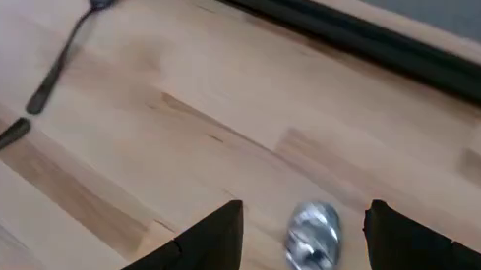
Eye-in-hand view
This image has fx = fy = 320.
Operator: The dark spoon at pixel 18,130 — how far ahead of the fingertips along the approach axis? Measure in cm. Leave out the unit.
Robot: 19
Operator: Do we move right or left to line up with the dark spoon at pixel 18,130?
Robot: left
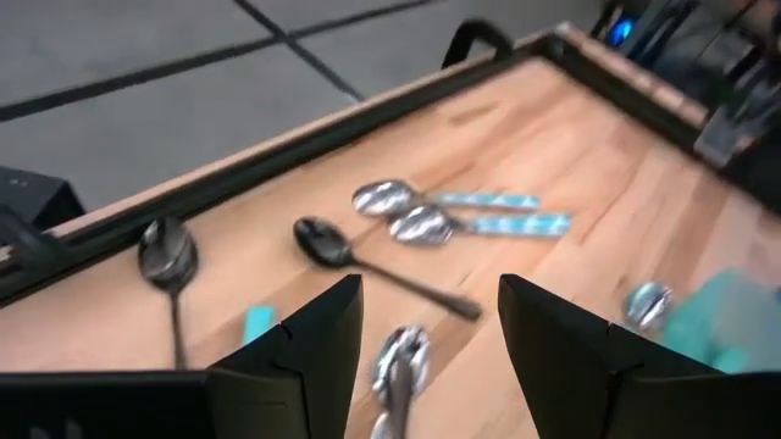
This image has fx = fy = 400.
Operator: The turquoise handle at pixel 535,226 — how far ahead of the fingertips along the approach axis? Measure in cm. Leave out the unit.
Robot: 29
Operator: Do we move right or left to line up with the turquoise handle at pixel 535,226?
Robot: right
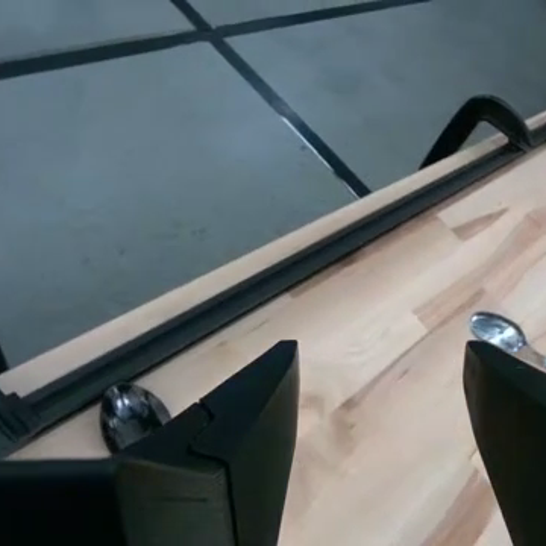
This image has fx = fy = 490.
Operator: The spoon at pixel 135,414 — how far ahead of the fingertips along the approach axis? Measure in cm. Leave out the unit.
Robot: 14
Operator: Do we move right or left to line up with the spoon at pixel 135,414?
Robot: left
